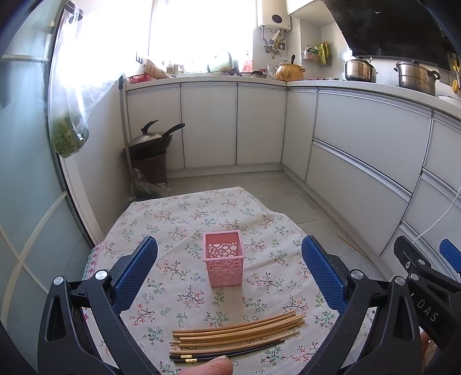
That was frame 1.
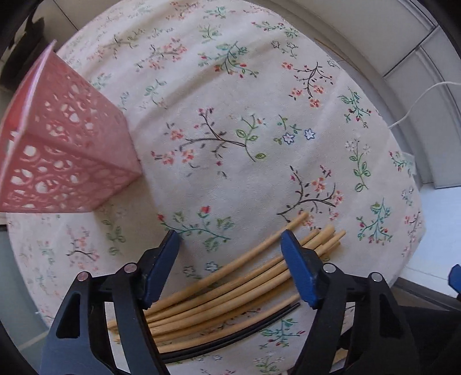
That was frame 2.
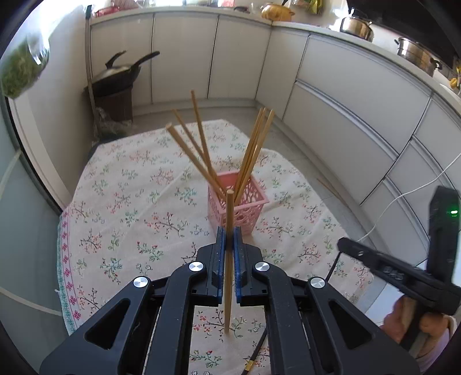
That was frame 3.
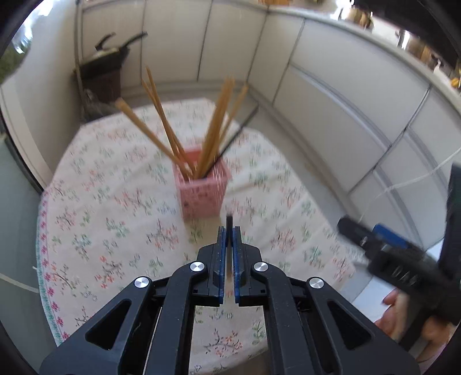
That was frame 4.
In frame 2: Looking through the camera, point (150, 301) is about 6.2 cm away.
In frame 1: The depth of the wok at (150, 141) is 88.8 cm.
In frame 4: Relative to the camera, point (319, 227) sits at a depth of 34.3 cm.
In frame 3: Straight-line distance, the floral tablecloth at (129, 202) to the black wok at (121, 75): 67.3 cm.
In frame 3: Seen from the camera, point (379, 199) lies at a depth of 57.3 cm.
